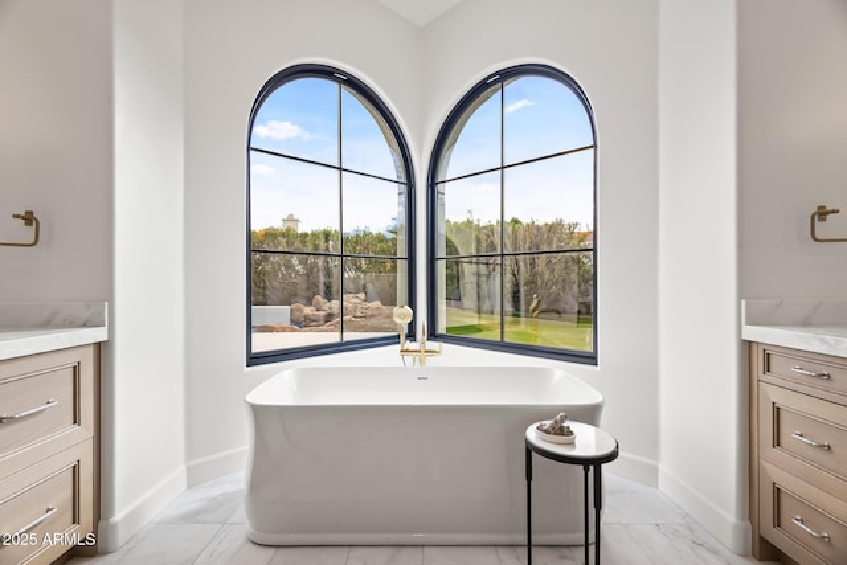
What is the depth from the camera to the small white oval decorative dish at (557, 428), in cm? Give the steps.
Opposite edges: (534, 431), (574, 431)
Real span across the view: about 13.7 cm
Span in the image = 574 - 534 = 40 px
Focal length: about 420 px
Distance from the camera = focal length * real span / span in the image = 420 * 13.7 / 40 = 143.8 cm
